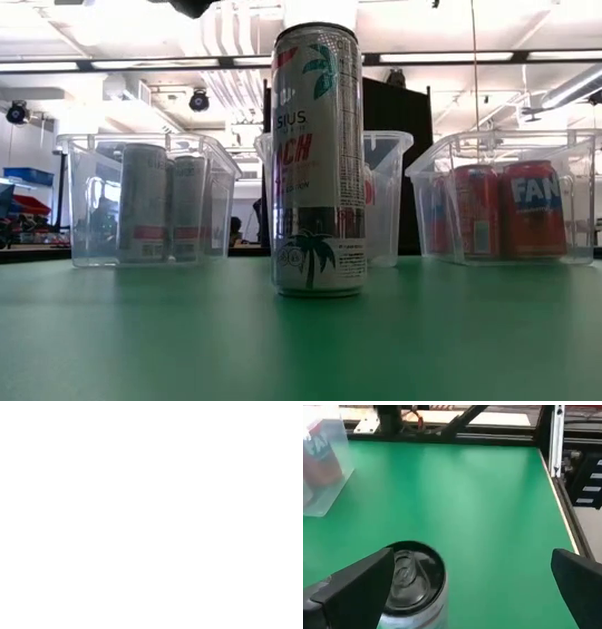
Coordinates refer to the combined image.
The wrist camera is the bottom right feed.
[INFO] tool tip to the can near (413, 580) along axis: 2 centimetres
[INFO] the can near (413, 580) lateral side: left
